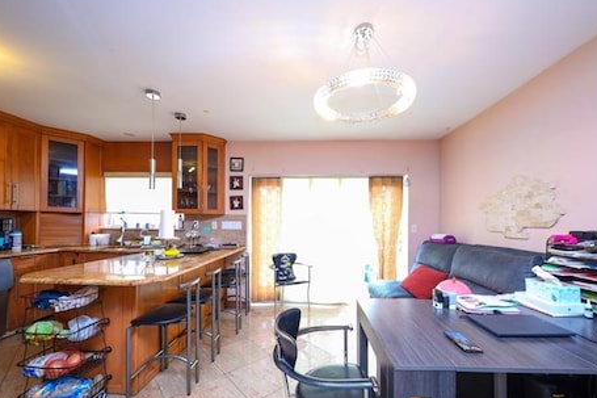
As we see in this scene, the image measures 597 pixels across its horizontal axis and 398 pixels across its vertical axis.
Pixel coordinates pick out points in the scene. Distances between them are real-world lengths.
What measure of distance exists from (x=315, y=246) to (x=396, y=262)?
131 centimetres

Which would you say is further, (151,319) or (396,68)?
(396,68)

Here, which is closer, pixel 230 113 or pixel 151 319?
pixel 151 319

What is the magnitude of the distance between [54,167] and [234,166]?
2.30m

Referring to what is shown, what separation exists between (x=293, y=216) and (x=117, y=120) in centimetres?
261

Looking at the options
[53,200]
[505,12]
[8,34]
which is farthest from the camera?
[53,200]

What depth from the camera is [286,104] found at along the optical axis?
302cm

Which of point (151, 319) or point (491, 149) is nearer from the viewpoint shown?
point (151, 319)

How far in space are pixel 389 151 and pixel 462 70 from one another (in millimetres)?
1899

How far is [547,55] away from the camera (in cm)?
210

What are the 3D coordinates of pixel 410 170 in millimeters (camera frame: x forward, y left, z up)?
(4138, -1680, 386)

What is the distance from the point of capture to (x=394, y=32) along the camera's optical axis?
1.90 m

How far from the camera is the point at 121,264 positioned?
2313 millimetres

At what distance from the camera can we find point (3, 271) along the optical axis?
9.15ft

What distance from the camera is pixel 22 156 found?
11.7 feet

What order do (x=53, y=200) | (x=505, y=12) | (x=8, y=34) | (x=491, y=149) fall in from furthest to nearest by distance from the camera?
(x=53, y=200), (x=491, y=149), (x=8, y=34), (x=505, y=12)

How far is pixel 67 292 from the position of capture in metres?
1.98

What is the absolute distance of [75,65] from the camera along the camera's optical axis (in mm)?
2388

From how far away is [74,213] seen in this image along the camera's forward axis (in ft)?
13.1

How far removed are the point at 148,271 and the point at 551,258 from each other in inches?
107

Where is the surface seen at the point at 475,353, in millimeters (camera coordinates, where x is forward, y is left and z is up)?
(928, -652, -573)

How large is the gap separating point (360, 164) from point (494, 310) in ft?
9.93

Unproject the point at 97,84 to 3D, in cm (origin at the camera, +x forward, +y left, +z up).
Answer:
(269, 178, 98)
